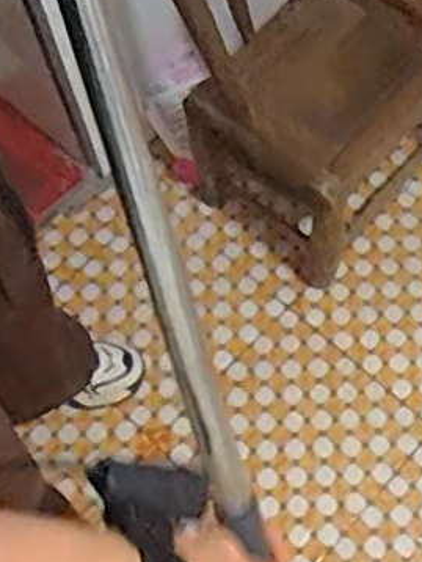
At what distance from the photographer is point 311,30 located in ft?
4.504

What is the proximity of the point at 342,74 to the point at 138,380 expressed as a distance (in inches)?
22.89

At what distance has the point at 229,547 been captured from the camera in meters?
0.598

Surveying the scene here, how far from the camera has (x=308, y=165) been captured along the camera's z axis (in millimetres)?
1239

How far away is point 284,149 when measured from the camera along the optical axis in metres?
1.255

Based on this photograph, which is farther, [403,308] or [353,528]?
[403,308]

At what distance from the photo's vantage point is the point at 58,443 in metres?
1.411

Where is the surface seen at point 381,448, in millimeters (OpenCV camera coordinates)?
(266, 260, 1375)

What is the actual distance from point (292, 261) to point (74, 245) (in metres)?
0.381

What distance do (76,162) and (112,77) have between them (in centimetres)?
113.2

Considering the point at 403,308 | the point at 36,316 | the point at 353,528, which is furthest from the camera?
the point at 403,308

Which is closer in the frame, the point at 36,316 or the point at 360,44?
the point at 36,316

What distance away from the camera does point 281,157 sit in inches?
49.32

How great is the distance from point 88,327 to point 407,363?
0.516 m

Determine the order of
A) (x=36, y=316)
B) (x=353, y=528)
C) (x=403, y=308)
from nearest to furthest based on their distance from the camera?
1. (x=36, y=316)
2. (x=353, y=528)
3. (x=403, y=308)

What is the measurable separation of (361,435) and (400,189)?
0.457m

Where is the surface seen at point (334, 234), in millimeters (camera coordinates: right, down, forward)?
(184, -69, 1314)

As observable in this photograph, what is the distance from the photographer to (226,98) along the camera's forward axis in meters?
1.270

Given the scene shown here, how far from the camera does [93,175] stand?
1.609 m

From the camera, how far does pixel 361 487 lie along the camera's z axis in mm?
1345

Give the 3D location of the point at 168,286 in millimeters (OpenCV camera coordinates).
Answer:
(-24, 3, 531)

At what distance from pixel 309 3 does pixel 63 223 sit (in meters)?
0.568
